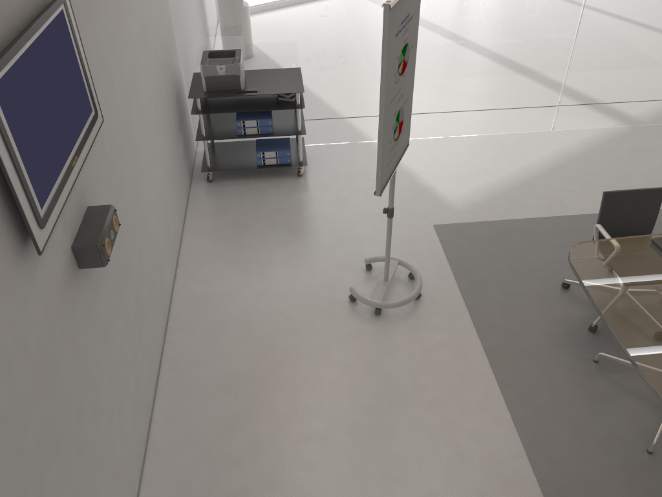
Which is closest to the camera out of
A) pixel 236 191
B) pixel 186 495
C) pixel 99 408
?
pixel 99 408

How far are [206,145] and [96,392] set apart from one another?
3077 millimetres

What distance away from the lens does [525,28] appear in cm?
539

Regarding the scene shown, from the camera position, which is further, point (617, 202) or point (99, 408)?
point (617, 202)

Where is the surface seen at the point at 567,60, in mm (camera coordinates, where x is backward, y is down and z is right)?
(-5635, -1846, 2329)

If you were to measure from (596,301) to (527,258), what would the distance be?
1.43 m

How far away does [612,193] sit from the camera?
374 centimetres

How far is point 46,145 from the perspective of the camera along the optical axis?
6.68 ft

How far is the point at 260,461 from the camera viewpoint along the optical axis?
3.14 m

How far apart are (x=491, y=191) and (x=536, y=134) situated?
1302mm

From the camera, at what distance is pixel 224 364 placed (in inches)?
145

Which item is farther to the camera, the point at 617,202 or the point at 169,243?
the point at 169,243

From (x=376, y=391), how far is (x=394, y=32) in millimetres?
2051

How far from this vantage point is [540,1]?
525 cm

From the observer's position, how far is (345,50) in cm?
536

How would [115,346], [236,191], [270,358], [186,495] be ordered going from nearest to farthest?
[115,346] → [186,495] → [270,358] → [236,191]

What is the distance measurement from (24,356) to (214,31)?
3983 millimetres

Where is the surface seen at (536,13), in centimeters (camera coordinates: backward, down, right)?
(-532, -218, 191)

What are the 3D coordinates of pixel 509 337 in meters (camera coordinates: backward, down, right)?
(-3.82, 0.59, 1.19)

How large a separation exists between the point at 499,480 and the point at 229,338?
1875mm

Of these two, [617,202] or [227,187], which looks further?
[227,187]

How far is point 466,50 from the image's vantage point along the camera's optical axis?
5.47m

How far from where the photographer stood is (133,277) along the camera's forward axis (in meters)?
3.22
